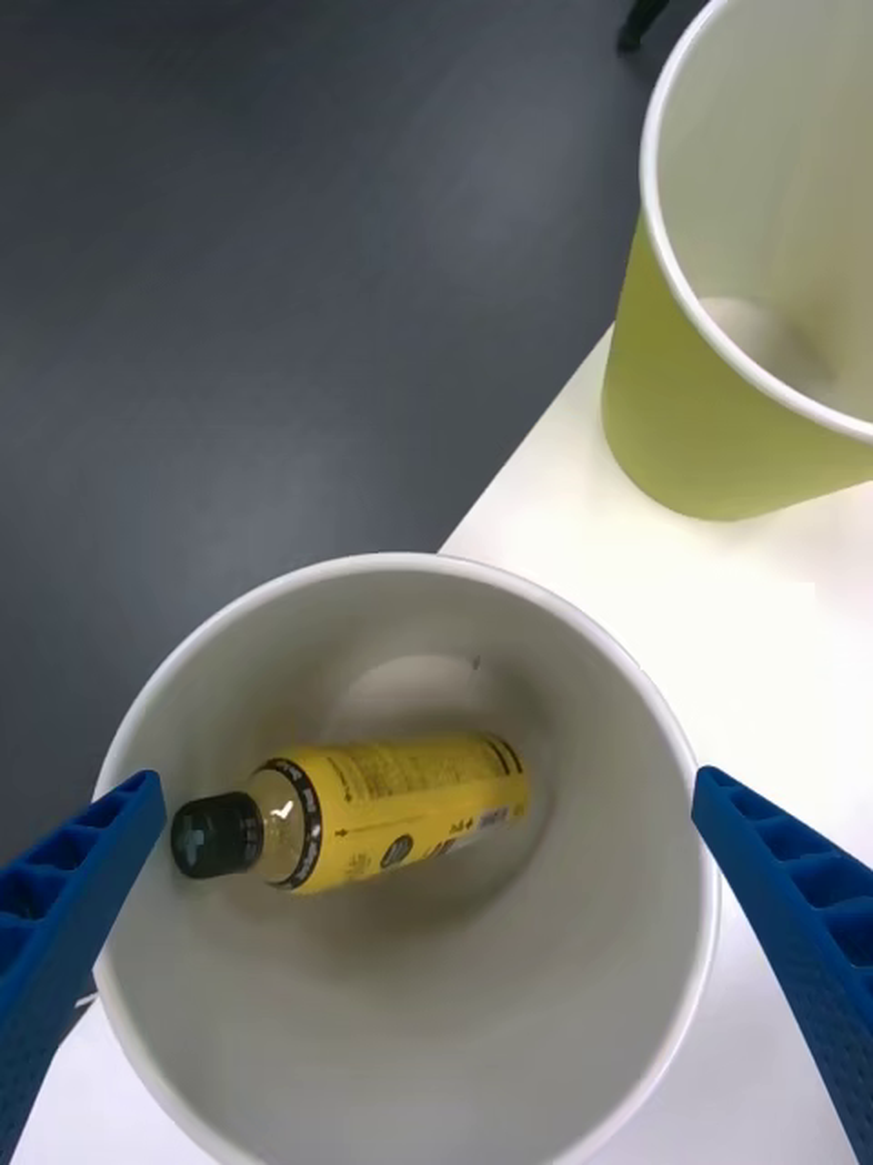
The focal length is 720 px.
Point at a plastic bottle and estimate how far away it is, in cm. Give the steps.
Pixel: (373, 810)
Edges: (331, 748), (365, 880)
Apparent span = sqrt((365 - 331)**2 + (880 - 748)**2) = 136 px
Actual span ~ 6.1 cm
Depth = focal length * actual span / apparent span = 720 * 6.1 / 136 = 32.3 cm
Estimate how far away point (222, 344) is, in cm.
127.9
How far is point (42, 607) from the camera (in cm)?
124.1
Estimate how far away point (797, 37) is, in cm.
28.7
